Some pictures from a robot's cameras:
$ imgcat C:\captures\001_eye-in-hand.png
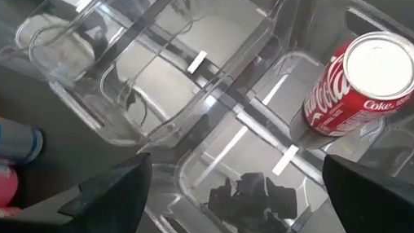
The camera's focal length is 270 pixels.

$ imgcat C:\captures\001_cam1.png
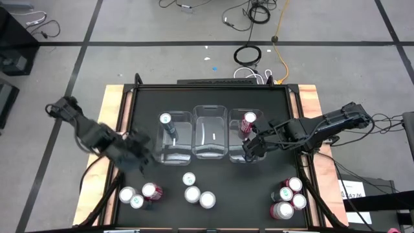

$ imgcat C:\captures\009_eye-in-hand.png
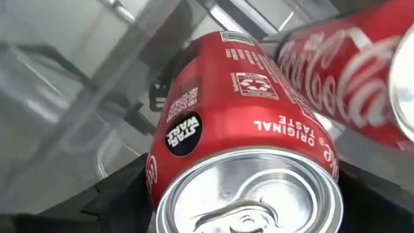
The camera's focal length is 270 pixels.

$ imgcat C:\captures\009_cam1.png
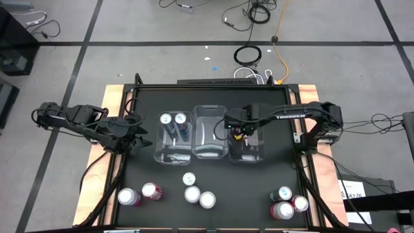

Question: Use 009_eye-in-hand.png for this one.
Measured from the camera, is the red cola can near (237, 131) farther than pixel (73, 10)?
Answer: no

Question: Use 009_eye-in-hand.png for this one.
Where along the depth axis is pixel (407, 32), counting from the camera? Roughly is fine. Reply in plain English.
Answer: The depth of pixel (407, 32) is 86 millimeters.

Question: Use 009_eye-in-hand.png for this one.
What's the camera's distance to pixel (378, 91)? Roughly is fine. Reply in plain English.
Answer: The depth at pixel (378, 91) is 93 millimeters.

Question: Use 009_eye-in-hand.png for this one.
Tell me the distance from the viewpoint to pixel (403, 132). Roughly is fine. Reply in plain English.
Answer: The camera sees pixel (403, 132) at a depth of 93 millimeters.

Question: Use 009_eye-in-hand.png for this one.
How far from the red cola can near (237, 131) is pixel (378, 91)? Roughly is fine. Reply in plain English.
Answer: The vector from pixel (378, 91) to the red cola can near (237, 131) has a length of 62 millimeters.

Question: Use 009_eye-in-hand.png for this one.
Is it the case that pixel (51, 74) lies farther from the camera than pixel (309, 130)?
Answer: yes

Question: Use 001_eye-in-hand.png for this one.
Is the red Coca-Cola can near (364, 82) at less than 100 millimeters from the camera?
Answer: no

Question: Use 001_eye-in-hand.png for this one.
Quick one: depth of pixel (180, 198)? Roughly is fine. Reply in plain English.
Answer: The camera sees pixel (180, 198) at a depth of 314 millimeters.

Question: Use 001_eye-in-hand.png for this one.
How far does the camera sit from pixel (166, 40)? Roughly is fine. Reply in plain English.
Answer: The z-distance from the camera to pixel (166, 40) is 371 millimeters.

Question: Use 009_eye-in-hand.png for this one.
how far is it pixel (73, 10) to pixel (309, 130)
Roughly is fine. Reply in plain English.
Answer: Taking depth into account, pixel (73, 10) and pixel (309, 130) are 198 millimeters apart.

